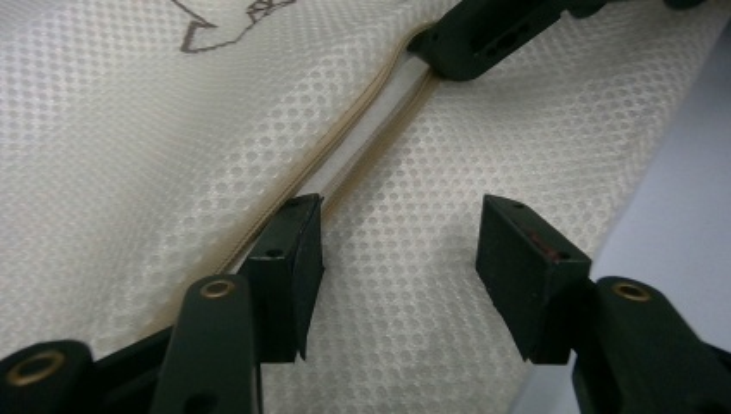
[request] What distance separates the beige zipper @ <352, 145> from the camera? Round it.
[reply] Roughly 11 cm.
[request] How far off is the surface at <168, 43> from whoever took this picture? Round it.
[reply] 15 cm, roughly.
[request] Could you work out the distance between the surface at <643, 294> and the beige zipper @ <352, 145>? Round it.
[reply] I'd say 8 cm.
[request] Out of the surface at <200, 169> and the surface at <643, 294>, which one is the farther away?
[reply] That's the surface at <200, 169>.
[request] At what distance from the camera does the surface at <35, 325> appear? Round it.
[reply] It's about 9 cm away.
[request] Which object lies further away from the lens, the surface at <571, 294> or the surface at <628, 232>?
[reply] Farther: the surface at <628, 232>
